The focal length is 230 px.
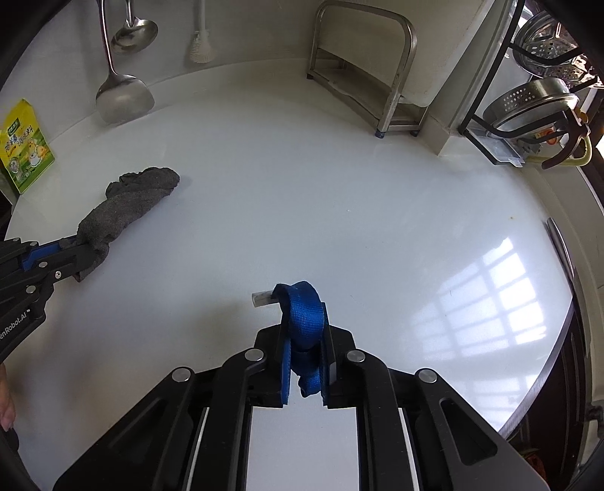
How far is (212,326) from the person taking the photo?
0.144 m

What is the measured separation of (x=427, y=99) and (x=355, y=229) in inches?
6.76

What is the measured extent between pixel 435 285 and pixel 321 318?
0.442ft

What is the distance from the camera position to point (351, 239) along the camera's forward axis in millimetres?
185

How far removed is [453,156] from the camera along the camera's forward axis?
10.69 inches

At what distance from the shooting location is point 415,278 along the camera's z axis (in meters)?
0.175

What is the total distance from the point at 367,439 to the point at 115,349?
180mm

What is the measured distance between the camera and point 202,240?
171mm

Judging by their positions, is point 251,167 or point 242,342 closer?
point 242,342

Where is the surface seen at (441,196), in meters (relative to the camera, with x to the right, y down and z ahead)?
(0.158, -0.069, 0.224)

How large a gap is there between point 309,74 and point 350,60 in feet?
0.377

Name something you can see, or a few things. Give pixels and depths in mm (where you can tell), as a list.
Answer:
- blue webbing strap (304,314): 90 mm
- yellow-green carton (25,147)
- steel rack (378,76): 212 mm

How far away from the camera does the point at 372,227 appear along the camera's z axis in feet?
0.632

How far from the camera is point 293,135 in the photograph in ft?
0.792

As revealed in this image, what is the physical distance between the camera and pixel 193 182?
0.197 meters

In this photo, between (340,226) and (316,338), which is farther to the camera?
(340,226)

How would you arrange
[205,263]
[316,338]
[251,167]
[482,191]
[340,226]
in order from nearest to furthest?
[316,338]
[205,263]
[340,226]
[251,167]
[482,191]

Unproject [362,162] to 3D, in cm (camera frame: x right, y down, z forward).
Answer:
(6.3, -10.2, 23.0)
